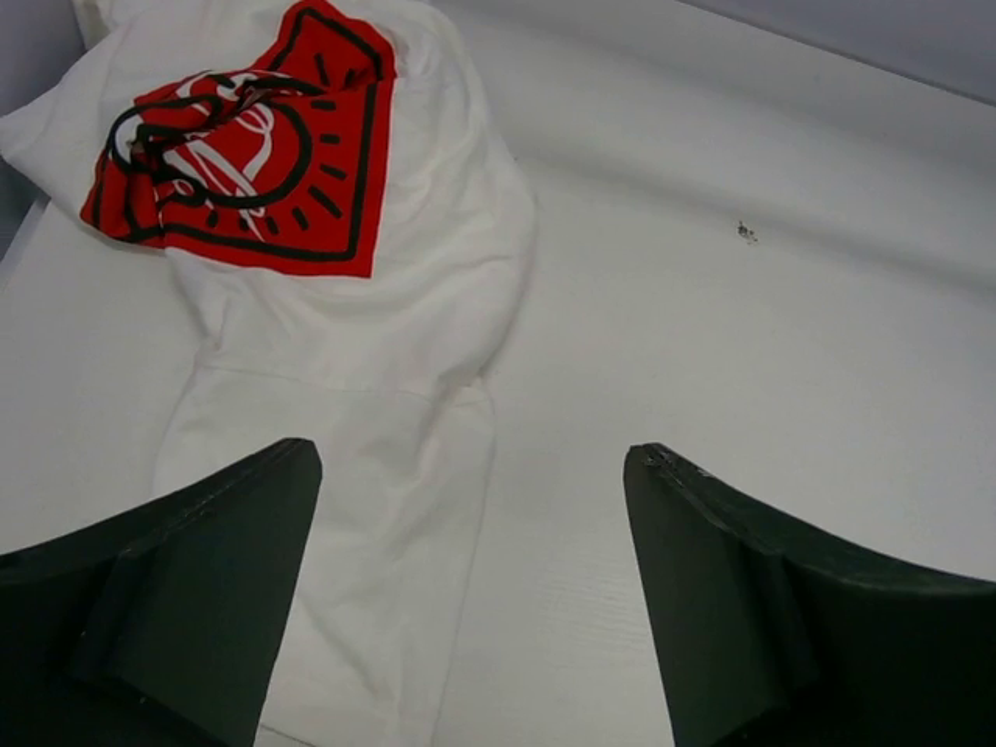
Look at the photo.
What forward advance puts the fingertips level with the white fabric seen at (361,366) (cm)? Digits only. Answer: 16.1
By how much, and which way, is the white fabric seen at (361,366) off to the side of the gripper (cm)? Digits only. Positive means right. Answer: -7.5
